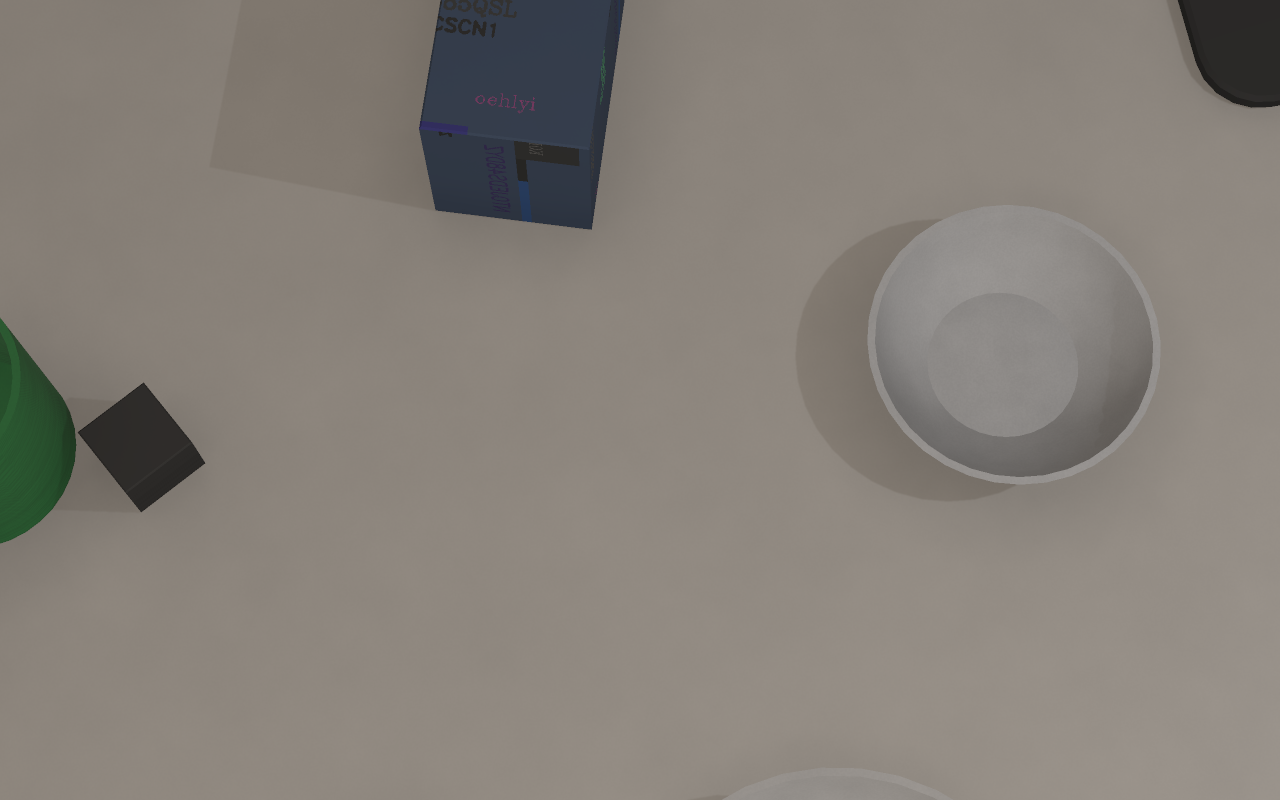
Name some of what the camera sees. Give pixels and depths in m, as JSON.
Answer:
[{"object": "cube", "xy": [142, 447], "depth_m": 0.931}]

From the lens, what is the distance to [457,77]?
915 millimetres

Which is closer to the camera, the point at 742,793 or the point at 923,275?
the point at 742,793

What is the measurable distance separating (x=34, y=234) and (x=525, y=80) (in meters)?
0.225

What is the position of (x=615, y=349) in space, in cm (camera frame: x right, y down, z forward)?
(-1.0, -2.1, 97.7)

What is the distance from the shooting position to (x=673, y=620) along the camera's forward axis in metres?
0.946

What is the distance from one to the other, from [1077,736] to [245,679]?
0.324 meters

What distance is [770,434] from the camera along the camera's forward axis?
96.7 centimetres

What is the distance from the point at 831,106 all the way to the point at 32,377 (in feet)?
1.134

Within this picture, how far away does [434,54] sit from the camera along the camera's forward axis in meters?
0.918

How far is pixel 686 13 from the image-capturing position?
1.020 m

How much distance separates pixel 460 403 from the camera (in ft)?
3.183

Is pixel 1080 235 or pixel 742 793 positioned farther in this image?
pixel 1080 235

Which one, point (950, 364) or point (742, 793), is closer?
point (742, 793)

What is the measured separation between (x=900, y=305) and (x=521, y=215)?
0.159 meters

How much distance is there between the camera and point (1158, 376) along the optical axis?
3.201 ft

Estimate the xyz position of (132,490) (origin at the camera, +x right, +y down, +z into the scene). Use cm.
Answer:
(-19.6, 3.5, 92.8)

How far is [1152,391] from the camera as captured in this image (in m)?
0.939
